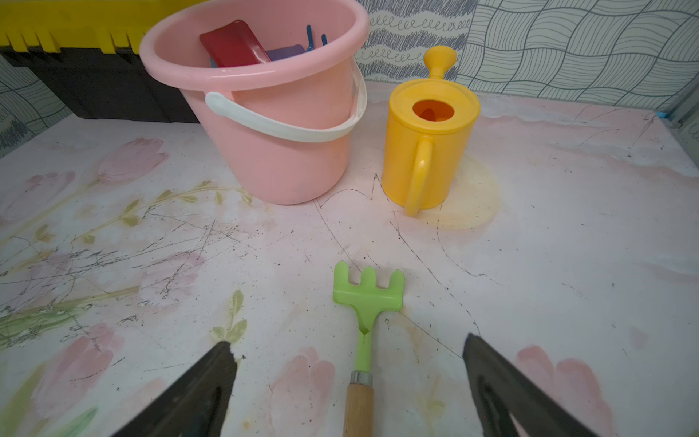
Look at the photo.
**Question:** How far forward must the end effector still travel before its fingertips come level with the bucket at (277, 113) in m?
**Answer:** 0.164 m or so.

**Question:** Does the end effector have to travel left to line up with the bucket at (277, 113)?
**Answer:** yes

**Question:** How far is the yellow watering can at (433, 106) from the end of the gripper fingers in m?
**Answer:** The yellow watering can at (433, 106) is 0.254 m away.

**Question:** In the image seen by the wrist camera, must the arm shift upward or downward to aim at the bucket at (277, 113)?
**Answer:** Should be up.

